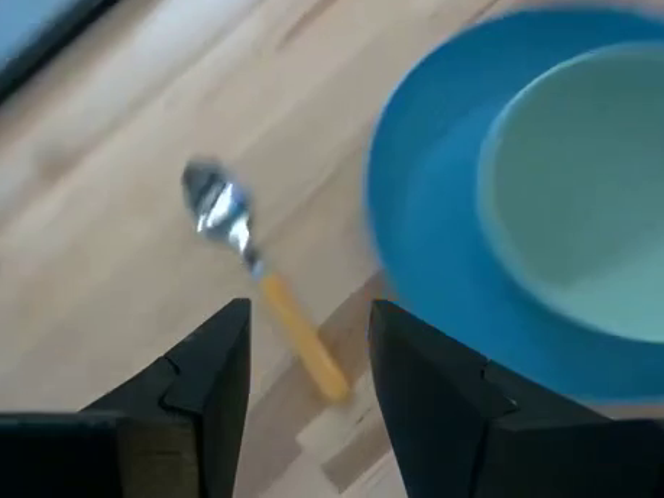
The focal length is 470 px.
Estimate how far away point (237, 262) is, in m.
0.34
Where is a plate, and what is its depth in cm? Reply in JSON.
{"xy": [456, 288], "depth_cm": 29.4}
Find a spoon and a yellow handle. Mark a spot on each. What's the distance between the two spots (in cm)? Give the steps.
Spoon: pixel (216, 196), depth ≈ 35.0 cm
Yellow handle: pixel (321, 366), depth ≈ 30.5 cm
Difference in the image plane ≈ 13.7 cm
Depth difference = 35.0 − 30.5 = 4.5 cm
Distance = √(difference in the image plane² + depth difference²) = √(13.7² + 4.5²) = 14.4 cm
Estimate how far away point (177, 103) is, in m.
0.38
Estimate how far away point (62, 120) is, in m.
0.39
